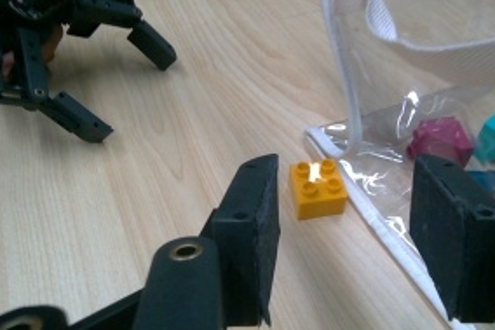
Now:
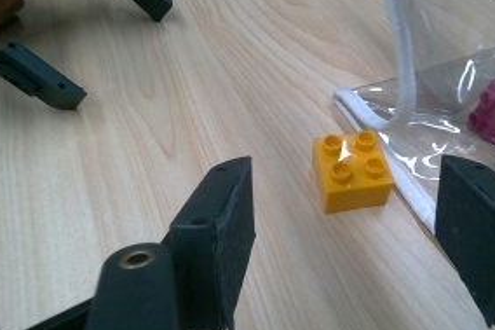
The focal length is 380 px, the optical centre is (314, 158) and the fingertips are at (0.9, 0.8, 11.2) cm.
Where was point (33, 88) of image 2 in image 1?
[73, 126]
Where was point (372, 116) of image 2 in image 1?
[333, 147]
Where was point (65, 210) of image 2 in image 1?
[100, 219]
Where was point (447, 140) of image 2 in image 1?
[389, 166]
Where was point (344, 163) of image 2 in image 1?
[312, 182]
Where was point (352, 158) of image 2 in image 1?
[318, 178]
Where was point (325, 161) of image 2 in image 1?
[297, 181]
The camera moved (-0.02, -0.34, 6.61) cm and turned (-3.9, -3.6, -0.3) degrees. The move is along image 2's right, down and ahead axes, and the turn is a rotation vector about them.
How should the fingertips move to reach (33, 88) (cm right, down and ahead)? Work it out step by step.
Same point in image 1: (73, 126)
Lens distortion: small
With the camera's turn undone = (73, 126) rotated by (3.9, 3.6, 0.3) degrees = (104, 100)
Shift in x = 104 - 33 = 71 px
Pixels from centre = 104 - 314 = -210 px
Depth = (focal length * move right - pixels from centre * move ahead) / shift = (380 * (-0.02) - (-210) * 6.61) / 71 = (-7.6 - (-1388.1)) / 71 = 1380.5 / 71 = 19.4 cm
Right of the camera ~ -14.5 cm
Down from the camera ~ -3.6 cm
From the fingertips = (right, down, depth) - fingertips = (-14.5, -3.6, 19.4) - (0.9, 0.8, 11.2) = (-15.4, -4.4, 8.2) cm
Would the fingertips close on that exact spot? no
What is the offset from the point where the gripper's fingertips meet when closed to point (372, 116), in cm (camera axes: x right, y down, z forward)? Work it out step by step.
Same point in image 1: (333, 147)
Lens distortion: small
With the camera's turn undone = (333, 147) rotated by (3.9, 3.6, 0.3) degrees = (357, 121)
Shift in x = 357 - 372 = -15 px
Pixels from centre = 357 - 314 = 43 px
Depth = (focal length * move right - pixels from centre * move ahead) / shift = (380 * (-0.02) - 43 * 6.61) / (-15) = (-7.6 - 284.23) / (-15) = -291.83 / (-15) = 19.5 cm
Right of the camera = (x - centre x) * depth / focal length = (372 - 314) * 19.5 / 380 = 3.0 cm
Down from the camera = (y - centre y) * depth / focal length = (116 - 158) * 19.5 / 380 = -2.2 cm
From the fingertips = (right, down, depth) - fingertips = (3.0, -2.2, 19.5) - (0.9, 0.8, 11.2) = (2.1, -3.0, 8.3) cm
Would the fingertips close on that exact spot? no
